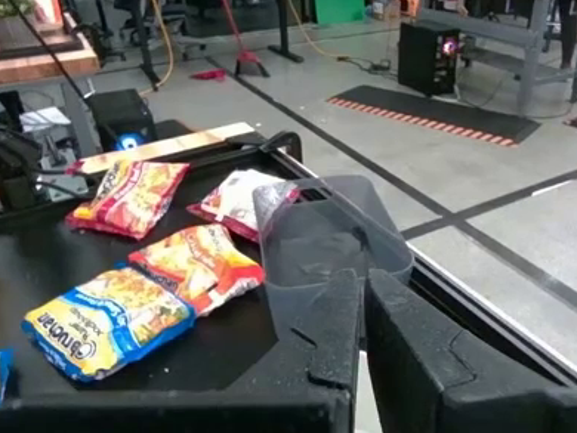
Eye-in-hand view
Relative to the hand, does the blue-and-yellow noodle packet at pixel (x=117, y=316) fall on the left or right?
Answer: left
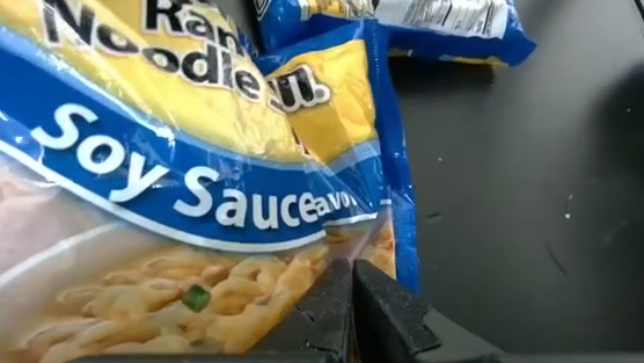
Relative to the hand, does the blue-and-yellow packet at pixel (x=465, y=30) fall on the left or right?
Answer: right
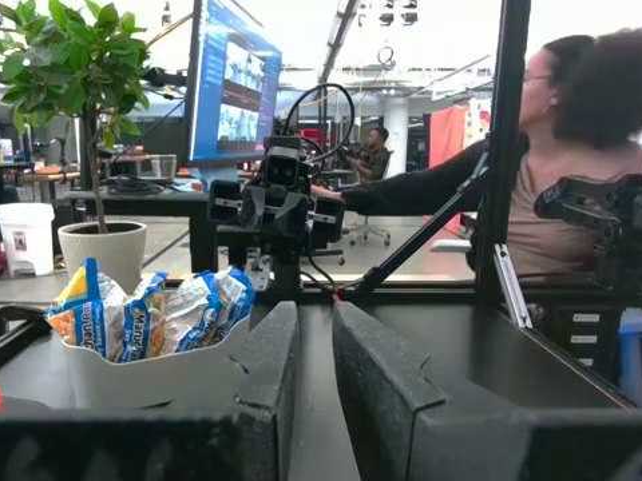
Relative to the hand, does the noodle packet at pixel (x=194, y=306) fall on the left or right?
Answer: left
